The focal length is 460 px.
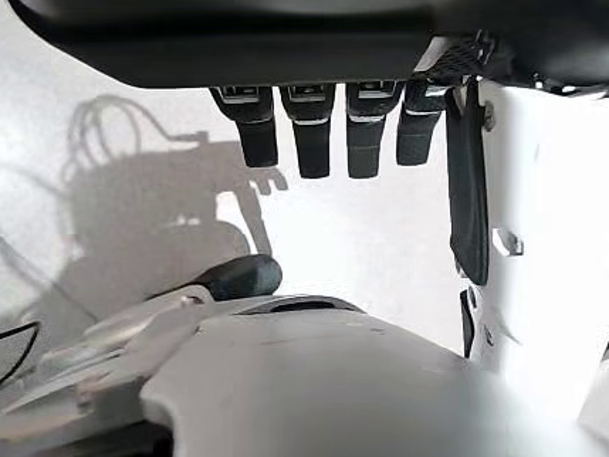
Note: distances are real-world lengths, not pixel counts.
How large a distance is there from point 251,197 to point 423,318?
267mm

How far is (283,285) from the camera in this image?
567 millimetres

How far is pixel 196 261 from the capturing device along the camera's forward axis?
55.4 cm

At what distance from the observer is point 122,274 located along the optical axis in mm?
548

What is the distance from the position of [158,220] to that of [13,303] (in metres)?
0.180

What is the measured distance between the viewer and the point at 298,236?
565 mm

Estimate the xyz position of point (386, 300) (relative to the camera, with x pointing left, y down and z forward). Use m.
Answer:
(-0.105, 0.091, 0.582)

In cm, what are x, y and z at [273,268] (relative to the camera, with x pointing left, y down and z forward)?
(3.7, 4.8, 55.8)

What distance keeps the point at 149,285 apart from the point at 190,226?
83 mm

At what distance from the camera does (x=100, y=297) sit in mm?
549

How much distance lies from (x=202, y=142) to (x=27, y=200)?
0.658 feet

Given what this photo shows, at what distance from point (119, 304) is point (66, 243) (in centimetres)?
9.1

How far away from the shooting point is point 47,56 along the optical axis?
526 millimetres

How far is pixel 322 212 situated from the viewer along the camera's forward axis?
0.567 m

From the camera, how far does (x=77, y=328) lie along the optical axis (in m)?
0.551

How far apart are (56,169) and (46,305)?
15.4cm

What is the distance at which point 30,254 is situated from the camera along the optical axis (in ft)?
1.769

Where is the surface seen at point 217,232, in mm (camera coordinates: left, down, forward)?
(102, 4, 554)
